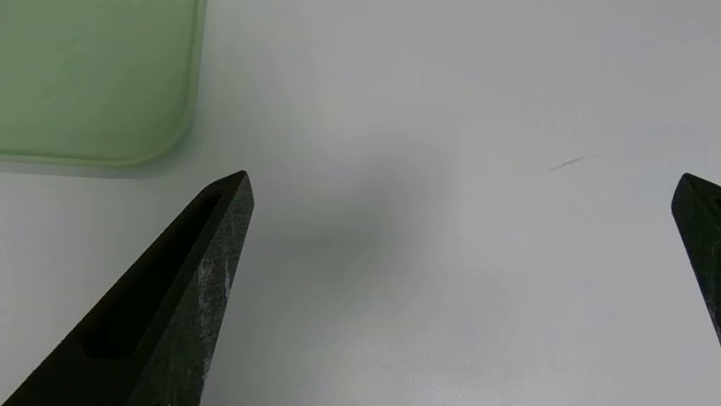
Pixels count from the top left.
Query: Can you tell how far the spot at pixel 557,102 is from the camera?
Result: Depth: 11.9 in.
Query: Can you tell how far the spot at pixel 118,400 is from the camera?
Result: Depth: 2.7 in.
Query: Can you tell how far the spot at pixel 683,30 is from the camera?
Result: Depth: 12.3 in.
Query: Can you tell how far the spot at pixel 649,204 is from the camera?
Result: Depth: 11.5 in.
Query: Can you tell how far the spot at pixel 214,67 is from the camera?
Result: Depth: 11.8 in.
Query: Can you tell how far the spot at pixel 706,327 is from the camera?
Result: Depth: 11.1 in.
